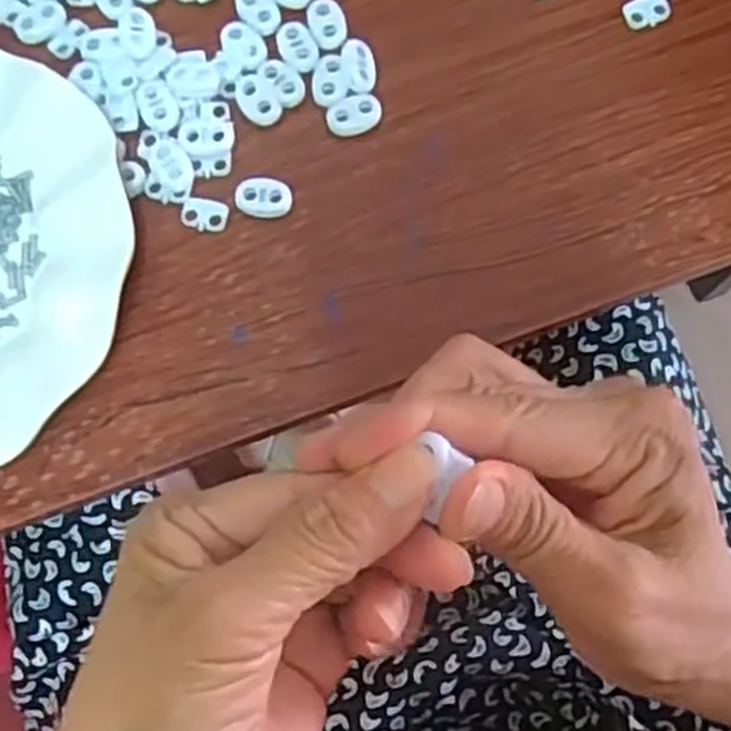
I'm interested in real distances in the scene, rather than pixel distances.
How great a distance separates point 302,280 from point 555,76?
137 millimetres

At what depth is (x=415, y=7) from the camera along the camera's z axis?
0.380 meters

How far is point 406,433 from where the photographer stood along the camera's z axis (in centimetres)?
21.5

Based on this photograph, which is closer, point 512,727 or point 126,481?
point 126,481

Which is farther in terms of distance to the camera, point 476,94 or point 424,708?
point 424,708

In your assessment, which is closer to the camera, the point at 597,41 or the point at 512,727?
the point at 597,41

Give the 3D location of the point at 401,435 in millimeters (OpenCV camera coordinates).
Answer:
(9, 17, 215)

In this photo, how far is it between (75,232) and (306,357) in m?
0.103

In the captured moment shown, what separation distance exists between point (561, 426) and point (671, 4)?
24.1 centimetres

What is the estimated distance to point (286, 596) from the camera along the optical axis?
195mm

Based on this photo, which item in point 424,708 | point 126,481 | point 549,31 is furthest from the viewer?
point 424,708

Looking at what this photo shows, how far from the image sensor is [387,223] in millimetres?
364

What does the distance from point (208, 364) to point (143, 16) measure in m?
0.152

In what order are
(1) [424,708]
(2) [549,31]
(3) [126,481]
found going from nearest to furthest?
(3) [126,481] → (2) [549,31] → (1) [424,708]

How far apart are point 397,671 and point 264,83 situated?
27.2 centimetres

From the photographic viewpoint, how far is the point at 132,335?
1.164 ft

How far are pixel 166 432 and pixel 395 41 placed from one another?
19.0 centimetres

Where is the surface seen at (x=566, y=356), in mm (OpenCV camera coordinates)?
(110, -5, 479)

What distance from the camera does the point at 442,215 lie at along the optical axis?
1.193 feet

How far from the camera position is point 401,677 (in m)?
0.410

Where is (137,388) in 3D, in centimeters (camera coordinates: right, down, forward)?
(-9.0, 0.9, 34.8)

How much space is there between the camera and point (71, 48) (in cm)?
38.1

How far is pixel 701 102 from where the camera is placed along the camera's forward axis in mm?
368
